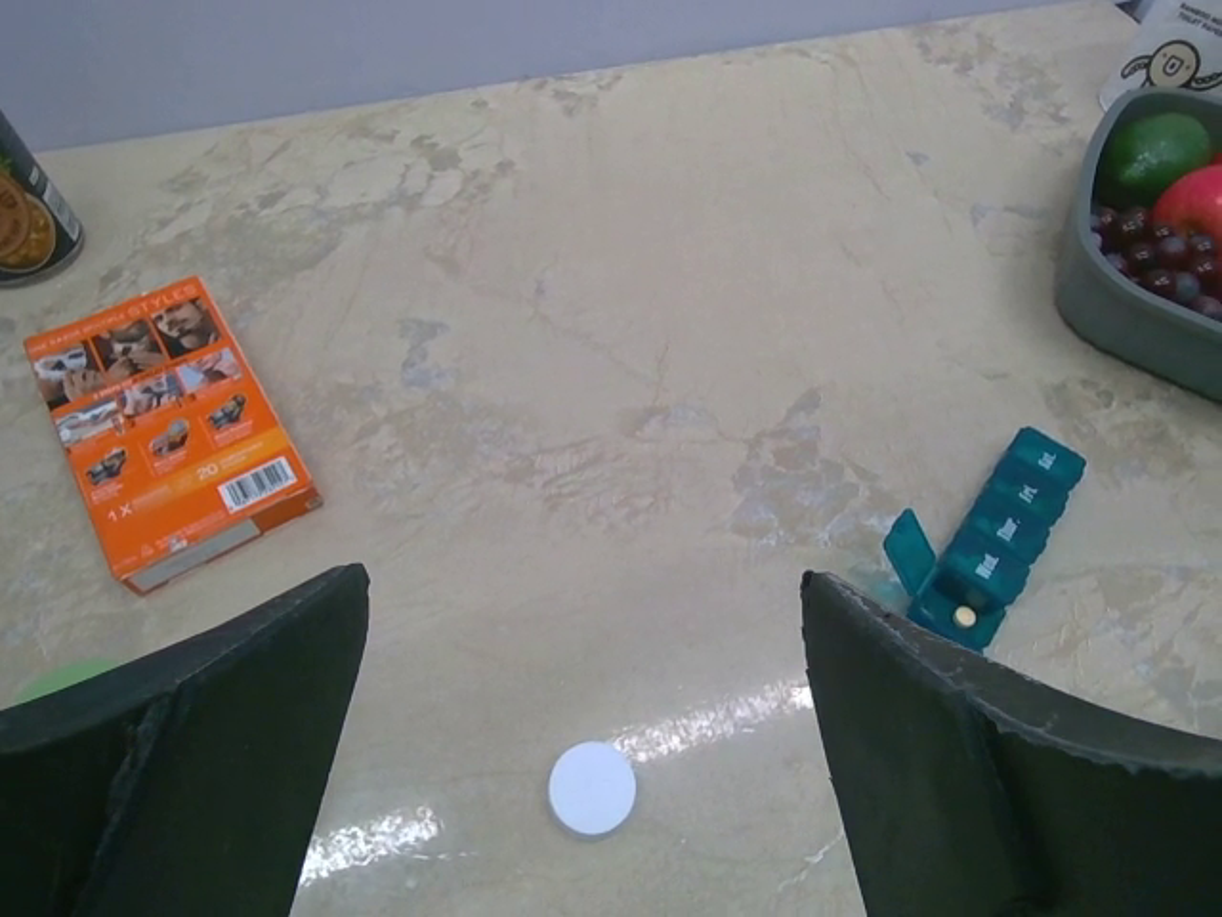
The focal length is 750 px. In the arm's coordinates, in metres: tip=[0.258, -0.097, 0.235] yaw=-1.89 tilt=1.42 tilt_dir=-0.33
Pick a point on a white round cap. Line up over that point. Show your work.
White round cap: pixel (590, 789)
Where the gripper would land: (583, 783)
Offset right in the picture ≈ 0.003 m
Offset up in the picture ≈ -0.002 m
Picture right, in the arm's axes = (cos(yaw), sin(yaw)) = (cos(-1.89), sin(-1.89)) = (-0.314, -0.949)
Picture up, in the arm's axes = (-sin(yaw), cos(yaw)) = (0.949, -0.314)
Move = offset right × picture right + offset up × picture up = 0.003 × (-0.314, -0.949) + (-0.002) × (0.949, -0.314) = (-0.003, -0.002) m
New position = tip + move = (0.258, -0.097) + (-0.003, -0.002) = (0.255, -0.099) m
Length of the move = √((-0.003)² + (-0.002)²) = 0.004 m
Lined up before moving (within 0.02 m)? 0.004 < 0.02, so yes
